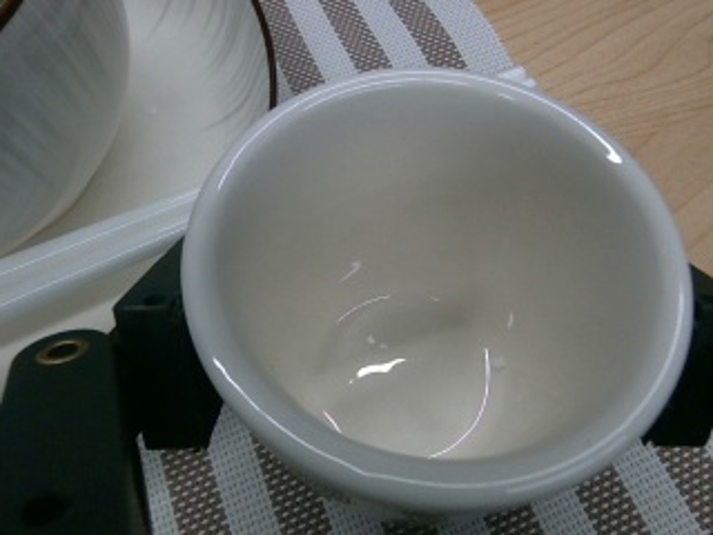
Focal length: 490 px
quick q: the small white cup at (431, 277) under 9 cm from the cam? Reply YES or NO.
NO
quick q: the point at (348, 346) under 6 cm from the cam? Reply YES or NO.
NO
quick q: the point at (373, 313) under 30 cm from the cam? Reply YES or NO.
YES
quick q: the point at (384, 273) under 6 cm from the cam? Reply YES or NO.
NO
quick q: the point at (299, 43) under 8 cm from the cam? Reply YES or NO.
NO
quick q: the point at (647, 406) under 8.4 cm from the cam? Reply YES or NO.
YES
